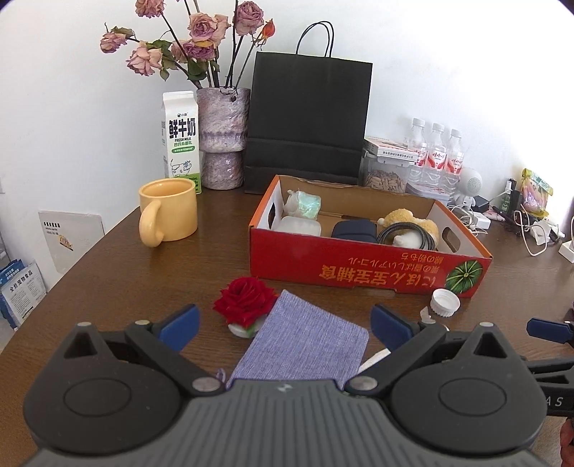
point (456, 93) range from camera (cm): 55.0
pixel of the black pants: Not in view.
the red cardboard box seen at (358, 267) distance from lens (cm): 31.2
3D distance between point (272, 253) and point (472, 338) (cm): 25.7
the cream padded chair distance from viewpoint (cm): Not in frame.
